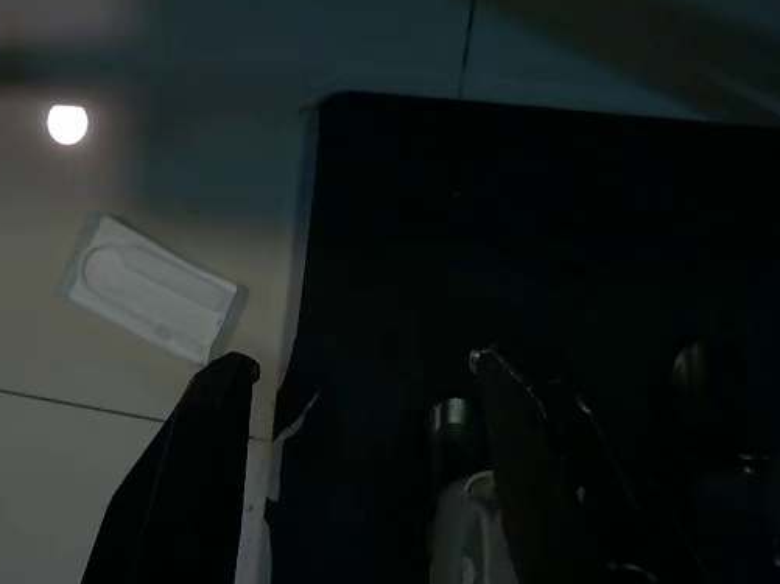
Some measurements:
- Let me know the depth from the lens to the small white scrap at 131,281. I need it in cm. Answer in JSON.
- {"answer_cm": 70.7}
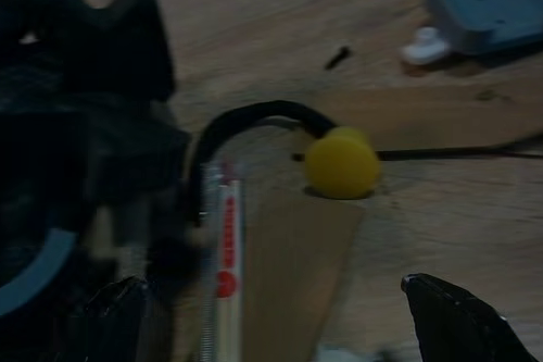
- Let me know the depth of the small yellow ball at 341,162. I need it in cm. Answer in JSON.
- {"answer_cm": 18.0}
